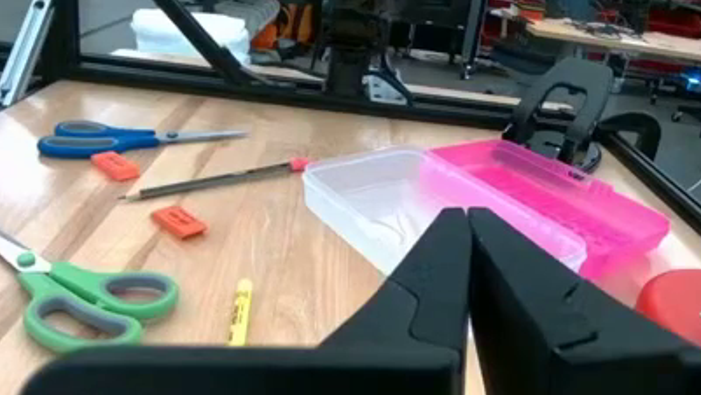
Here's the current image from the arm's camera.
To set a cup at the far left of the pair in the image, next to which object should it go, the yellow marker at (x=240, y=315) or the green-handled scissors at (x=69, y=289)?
the green-handled scissors

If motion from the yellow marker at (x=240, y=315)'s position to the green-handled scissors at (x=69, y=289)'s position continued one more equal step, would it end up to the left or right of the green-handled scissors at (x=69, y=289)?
left

